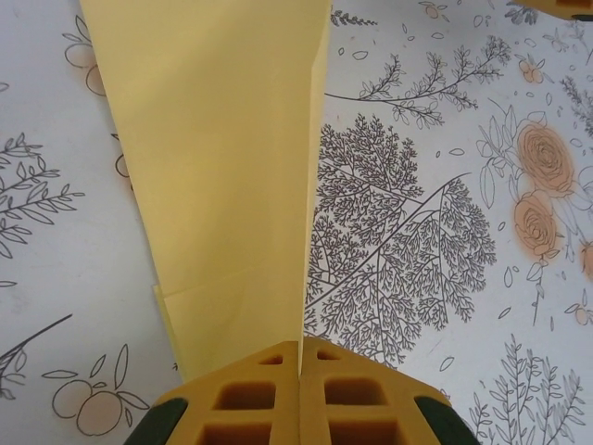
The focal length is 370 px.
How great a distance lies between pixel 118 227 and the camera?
0.10 metres

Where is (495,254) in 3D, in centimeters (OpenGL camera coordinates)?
(8.4, -1.3, -15.1)

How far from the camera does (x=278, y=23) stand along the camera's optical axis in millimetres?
138

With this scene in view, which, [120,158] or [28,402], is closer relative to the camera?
[28,402]

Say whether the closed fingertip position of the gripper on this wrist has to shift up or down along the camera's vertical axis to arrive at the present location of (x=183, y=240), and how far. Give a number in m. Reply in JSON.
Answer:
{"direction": "up", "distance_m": 0.030}

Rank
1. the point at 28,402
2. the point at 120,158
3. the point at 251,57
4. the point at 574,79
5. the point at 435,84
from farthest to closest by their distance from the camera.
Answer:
the point at 574,79, the point at 435,84, the point at 251,57, the point at 120,158, the point at 28,402

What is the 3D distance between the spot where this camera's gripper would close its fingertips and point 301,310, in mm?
20

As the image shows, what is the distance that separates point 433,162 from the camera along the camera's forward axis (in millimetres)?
152

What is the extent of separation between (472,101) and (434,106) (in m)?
0.03

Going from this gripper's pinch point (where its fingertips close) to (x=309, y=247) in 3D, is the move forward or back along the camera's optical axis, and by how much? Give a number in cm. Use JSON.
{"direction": "forward", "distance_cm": 2.7}

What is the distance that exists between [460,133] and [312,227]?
90mm

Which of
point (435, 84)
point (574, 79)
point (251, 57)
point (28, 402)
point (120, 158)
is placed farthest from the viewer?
point (574, 79)

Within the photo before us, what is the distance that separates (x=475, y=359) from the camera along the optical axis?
133 millimetres

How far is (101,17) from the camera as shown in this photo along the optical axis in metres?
0.12

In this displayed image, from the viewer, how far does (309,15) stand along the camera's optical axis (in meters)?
0.15

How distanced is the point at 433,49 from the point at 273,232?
12.6cm

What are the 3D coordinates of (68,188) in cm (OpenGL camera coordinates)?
(-6.2, 0.9, -10.0)

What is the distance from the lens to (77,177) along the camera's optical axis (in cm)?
10.2

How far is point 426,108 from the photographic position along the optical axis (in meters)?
0.16

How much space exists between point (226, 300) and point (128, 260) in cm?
3.0

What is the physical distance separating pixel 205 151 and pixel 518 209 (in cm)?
13.9

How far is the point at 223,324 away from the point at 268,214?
3.6cm

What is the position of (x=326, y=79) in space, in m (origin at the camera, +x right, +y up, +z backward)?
(0.014, 0.057, -0.144)

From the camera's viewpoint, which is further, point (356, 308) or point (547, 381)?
point (547, 381)

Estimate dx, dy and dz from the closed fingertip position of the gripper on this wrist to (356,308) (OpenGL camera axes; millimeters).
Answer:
(19, 6, -28)

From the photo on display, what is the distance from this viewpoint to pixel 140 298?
0.10 meters

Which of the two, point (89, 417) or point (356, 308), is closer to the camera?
point (89, 417)
